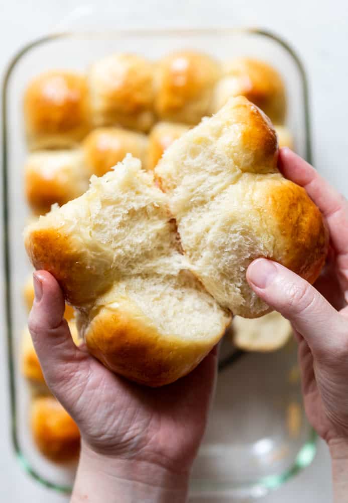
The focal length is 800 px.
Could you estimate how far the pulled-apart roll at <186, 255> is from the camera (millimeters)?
About 416 mm
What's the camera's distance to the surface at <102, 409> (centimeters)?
About 42.4 cm
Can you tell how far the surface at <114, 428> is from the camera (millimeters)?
About 426 mm
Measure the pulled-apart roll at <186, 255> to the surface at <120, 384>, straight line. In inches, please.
About 3.1 in
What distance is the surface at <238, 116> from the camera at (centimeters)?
About 39.4 cm
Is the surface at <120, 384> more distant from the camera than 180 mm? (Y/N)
Y
